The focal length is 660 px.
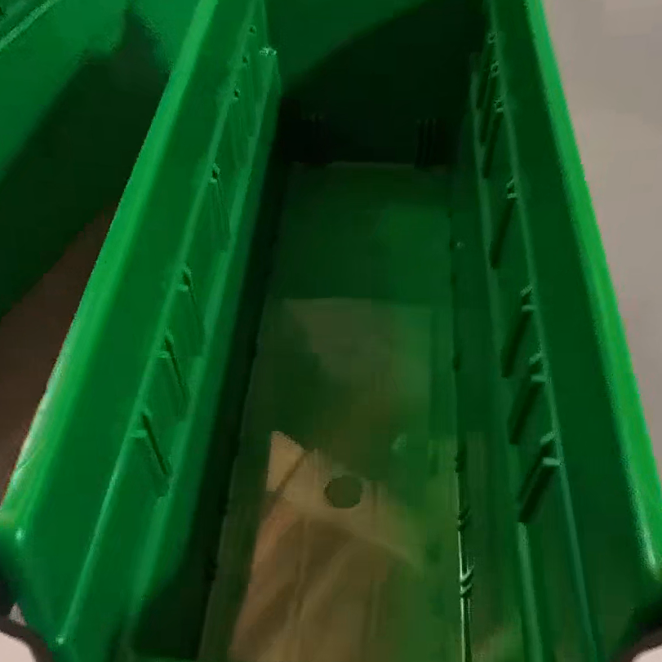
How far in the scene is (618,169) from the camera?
1.263 feet

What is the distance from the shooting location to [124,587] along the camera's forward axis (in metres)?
0.134

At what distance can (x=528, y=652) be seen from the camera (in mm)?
130

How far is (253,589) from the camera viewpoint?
7.49 inches

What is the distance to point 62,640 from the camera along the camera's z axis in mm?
109

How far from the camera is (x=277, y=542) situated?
0.201 metres

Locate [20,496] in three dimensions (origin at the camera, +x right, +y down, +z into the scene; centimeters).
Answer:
(-5.1, 2.8, 10.4)

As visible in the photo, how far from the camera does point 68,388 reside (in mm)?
122

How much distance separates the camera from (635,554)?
9.9 cm

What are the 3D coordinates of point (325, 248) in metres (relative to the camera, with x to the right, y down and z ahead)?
(-0.003, -0.030, 0.297)

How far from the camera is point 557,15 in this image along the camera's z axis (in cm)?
46.9
